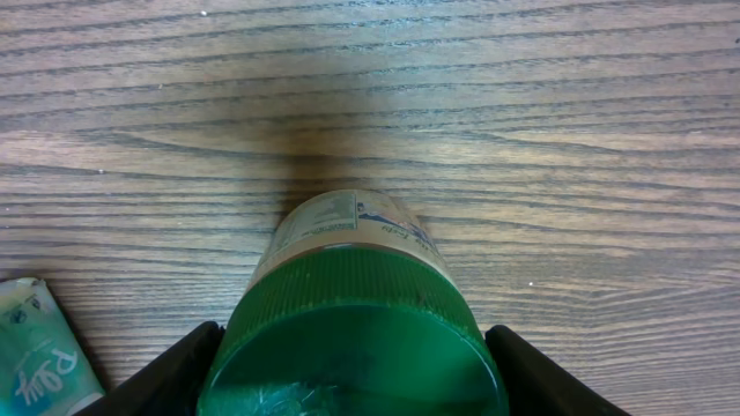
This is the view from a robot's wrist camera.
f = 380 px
Q: If the small teal packet at 50,386 were moved across to the opposite side of the gripper, which way would it go in the image, right or left?
A: right
Q: To keep the green-lidded jar at 353,340 from colliding with the small teal packet at 50,386, which sideways direction in the image should it not be moved, right or left?
A: left
Q: A shout from the camera bounces off each object. Which of the green-lidded jar at 353,340 or the small teal packet at 50,386 sends its echo back slower?
A: the small teal packet
Q: If the true camera distance of the green-lidded jar at 353,340 were mistakenly recorded as the distance of the small teal packet at 50,386, would the recorded value for the small teal packet at 50,386 be too high or too low?
A: too low
